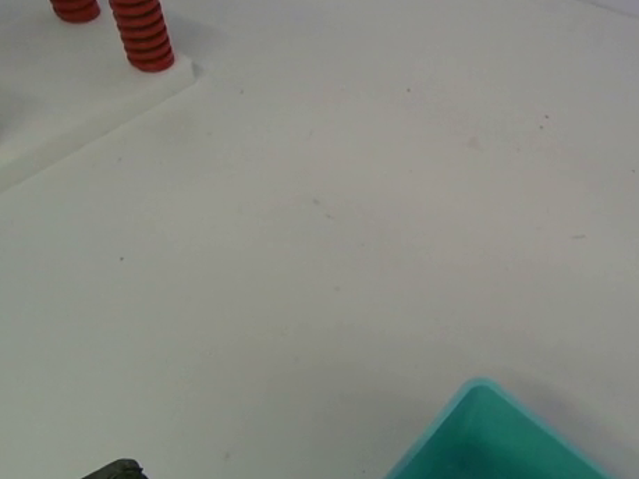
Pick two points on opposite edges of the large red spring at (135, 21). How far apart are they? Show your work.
Actual span ≈ 2.8 cm
Edges: (119, 26), (162, 15)
Span in the image = √((162 − 119)² + (26 − 15)²) = 44 px
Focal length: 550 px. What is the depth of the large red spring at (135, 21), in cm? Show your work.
Depth = focal length × actual span ÷ span in the image = 550 × 2.8 ÷ 44 = 35.0 cm
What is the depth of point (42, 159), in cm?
32.9
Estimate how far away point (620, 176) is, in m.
0.38
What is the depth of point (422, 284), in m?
0.31
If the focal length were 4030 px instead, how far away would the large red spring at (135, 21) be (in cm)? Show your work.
Depth = focal length × actual span ÷ span in the image = 4030 × 2.8 ÷ 44 = 256.5 cm
